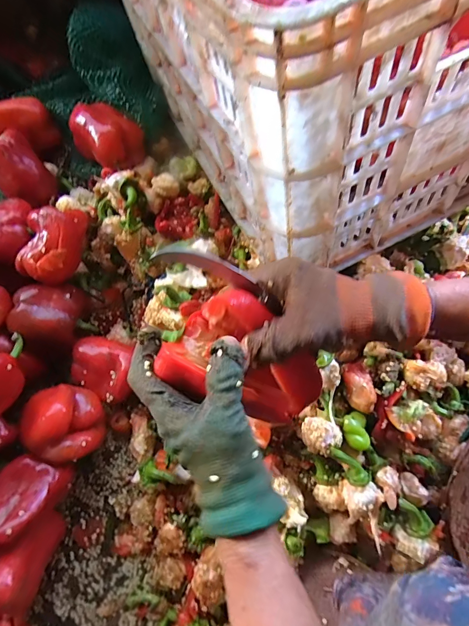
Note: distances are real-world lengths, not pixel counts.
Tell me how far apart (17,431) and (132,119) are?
1.406 ft

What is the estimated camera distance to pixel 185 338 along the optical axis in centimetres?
27.9

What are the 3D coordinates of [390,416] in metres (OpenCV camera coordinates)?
(0.167, 0.111, 0.387)

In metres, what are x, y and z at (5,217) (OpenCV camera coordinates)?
(-0.265, -0.110, 0.417)

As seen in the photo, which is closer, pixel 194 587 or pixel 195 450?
pixel 195 450

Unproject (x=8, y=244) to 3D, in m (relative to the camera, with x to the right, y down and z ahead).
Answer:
(-0.264, -0.080, 0.423)

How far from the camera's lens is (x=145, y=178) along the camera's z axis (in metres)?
0.521

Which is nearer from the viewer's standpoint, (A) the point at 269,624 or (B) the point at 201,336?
(A) the point at 269,624

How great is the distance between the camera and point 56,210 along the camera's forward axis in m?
0.413

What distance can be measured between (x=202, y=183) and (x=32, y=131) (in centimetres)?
23.5

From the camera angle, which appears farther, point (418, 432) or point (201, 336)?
point (418, 432)

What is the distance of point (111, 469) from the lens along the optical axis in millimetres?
467

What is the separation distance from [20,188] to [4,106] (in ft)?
0.357

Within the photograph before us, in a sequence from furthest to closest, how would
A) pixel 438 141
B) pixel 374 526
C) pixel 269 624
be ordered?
pixel 374 526, pixel 438 141, pixel 269 624

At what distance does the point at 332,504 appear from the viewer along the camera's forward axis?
385mm

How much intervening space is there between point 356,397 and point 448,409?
0.111 m

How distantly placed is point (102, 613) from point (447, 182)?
2.015 ft

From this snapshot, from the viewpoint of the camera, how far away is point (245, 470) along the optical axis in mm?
233

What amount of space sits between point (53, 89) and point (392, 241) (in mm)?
509

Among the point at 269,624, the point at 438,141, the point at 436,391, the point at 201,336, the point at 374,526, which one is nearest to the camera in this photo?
the point at 269,624

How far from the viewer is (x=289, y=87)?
8.41 inches

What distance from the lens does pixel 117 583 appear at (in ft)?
1.414

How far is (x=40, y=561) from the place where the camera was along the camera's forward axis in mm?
370
